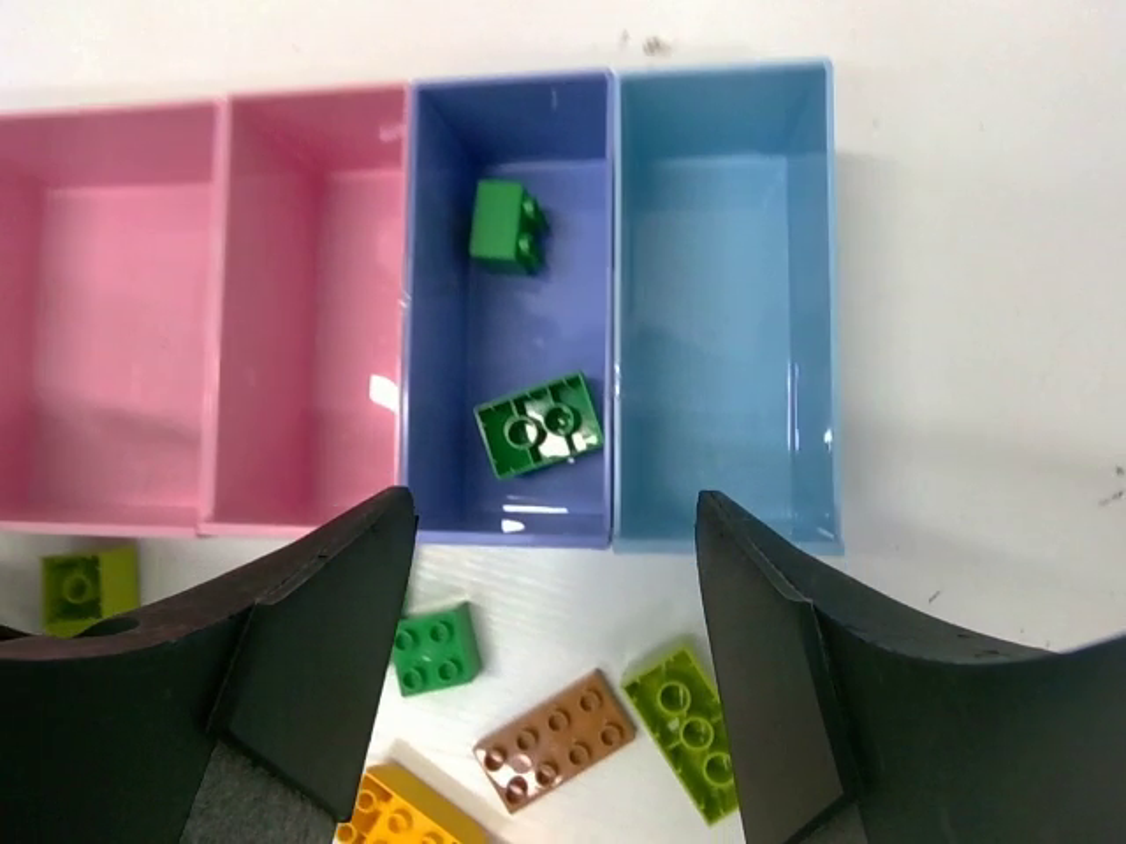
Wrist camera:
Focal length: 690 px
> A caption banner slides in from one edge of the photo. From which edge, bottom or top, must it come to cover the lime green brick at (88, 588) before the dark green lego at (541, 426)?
Bottom.
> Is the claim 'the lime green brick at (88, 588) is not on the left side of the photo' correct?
No.
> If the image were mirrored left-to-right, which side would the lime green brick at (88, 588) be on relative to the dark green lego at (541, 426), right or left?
Right.
